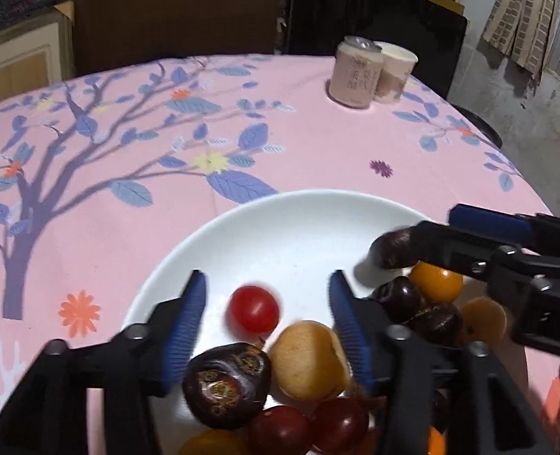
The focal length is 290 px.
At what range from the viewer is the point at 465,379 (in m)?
0.06

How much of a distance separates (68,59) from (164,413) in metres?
1.19

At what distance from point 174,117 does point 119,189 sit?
122 mm

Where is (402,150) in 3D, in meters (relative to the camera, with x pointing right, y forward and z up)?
(0.149, 0.316, 0.090)

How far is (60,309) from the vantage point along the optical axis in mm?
145

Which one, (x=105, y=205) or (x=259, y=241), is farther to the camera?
(x=105, y=205)

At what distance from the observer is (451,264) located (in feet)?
0.35

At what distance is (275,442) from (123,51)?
1.22 metres

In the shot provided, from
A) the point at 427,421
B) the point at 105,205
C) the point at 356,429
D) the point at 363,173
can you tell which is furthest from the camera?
the point at 363,173

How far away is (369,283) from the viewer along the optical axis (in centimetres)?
19.1

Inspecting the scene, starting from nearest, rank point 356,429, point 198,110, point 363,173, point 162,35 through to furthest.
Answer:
point 356,429 → point 363,173 → point 198,110 → point 162,35

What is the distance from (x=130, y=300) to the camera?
6.40 inches

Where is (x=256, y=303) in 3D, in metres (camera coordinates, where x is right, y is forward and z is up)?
(-0.012, 0.144, -0.039)

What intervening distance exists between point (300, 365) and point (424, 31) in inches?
60.33

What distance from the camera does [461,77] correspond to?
1253mm

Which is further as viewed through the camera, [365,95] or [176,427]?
[365,95]

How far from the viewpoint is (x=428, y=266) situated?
6.57 inches

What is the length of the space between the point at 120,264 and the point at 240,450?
143mm

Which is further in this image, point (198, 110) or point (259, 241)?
point (198, 110)

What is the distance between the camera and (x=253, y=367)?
12.5 cm

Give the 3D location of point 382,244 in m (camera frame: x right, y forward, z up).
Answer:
(0.064, 0.172, -0.012)

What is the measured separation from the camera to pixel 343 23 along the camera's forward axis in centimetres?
93.5

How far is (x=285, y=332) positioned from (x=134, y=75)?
0.41 metres
